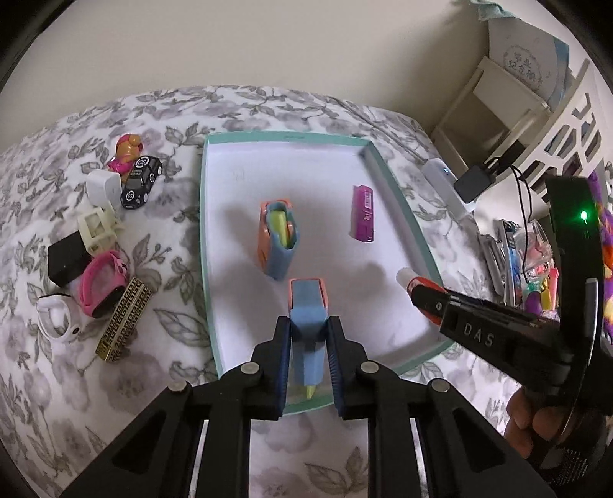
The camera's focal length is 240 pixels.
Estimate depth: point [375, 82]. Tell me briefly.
Roughly 15.5 inches from the viewpoint.

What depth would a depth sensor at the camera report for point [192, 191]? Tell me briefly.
Looks like 9.2 inches.

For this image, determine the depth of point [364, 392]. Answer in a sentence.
It's roughly 2.7 inches from the lens.

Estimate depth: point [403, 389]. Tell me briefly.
2.5 inches, roughly.

